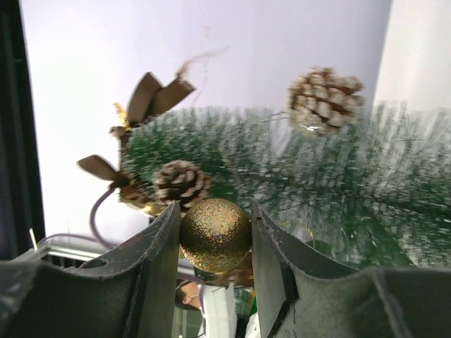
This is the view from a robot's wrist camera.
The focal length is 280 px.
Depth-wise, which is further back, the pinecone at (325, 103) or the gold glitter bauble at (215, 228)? The pinecone.
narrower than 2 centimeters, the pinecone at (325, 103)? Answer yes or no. No.
